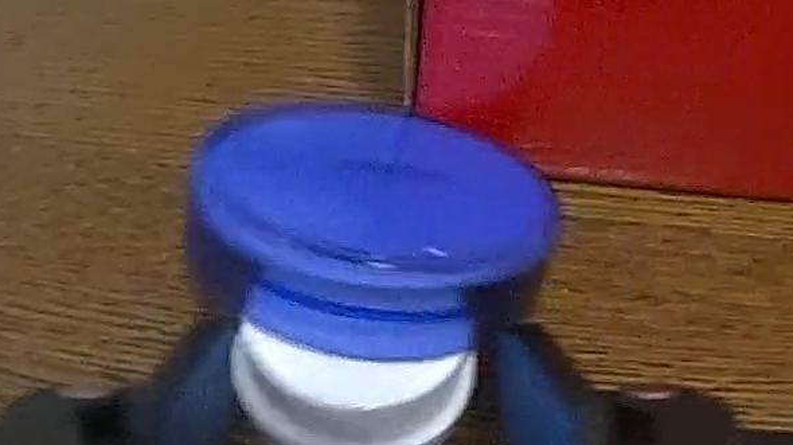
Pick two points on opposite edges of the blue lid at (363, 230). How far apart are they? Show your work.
Physical size ≈ 5.7 cm
Opposite edges: (189, 205), (546, 258)
Apparent size = √((546 - 189)² + (258 - 205)²) = 361 px
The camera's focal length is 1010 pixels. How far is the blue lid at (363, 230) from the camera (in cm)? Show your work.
Depth = focal length × physical size / apparent size = 1010 × 5.7 / 361 = 15.9 cm
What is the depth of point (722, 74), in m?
0.192
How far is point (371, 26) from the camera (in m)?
0.265
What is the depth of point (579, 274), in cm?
19.4
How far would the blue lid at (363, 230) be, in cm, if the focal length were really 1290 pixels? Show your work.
Depth = focal length × physical size / apparent size = 1290 × 5.7 / 361 = 20.4 cm
